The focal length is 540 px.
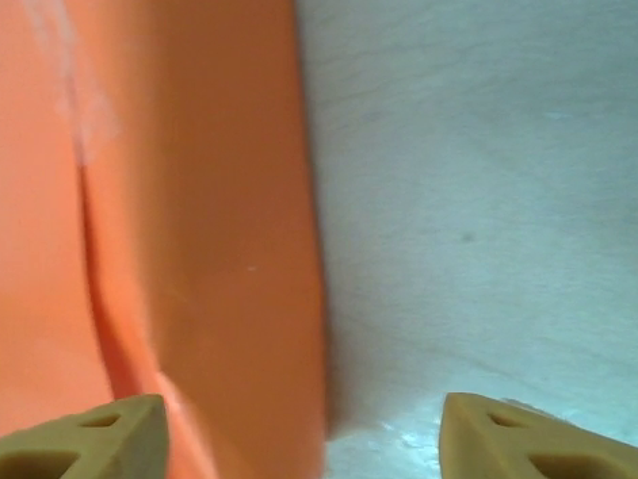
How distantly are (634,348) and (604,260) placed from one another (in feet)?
0.069

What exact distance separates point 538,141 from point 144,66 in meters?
0.099

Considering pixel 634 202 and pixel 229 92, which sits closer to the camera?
pixel 634 202

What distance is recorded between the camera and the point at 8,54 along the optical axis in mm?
151

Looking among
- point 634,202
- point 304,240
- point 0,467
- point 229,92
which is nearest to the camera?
point 0,467

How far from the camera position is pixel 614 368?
12.8 cm

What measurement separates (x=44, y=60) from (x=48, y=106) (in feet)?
0.040

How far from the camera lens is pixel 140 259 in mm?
129

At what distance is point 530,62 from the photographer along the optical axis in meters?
0.131

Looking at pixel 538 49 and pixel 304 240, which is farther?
pixel 304 240

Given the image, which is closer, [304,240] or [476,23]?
[476,23]

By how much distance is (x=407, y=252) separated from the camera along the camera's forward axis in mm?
161

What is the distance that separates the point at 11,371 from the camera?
18.2 centimetres

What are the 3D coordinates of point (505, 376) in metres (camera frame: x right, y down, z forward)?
(0.050, 0.037, 0.146)

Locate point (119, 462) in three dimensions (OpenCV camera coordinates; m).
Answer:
(-0.027, 0.030, 0.072)

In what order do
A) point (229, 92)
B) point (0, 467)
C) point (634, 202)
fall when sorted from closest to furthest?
point (0, 467)
point (634, 202)
point (229, 92)

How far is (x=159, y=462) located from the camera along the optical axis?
0.090m

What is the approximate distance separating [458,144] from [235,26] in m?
0.071

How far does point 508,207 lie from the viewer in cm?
13.9

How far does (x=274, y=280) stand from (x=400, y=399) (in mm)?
55

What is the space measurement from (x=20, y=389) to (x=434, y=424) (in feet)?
0.452

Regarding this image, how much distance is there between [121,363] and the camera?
0.450ft

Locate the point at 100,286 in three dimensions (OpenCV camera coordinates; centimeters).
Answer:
(-5.5, 1.2, 13.3)
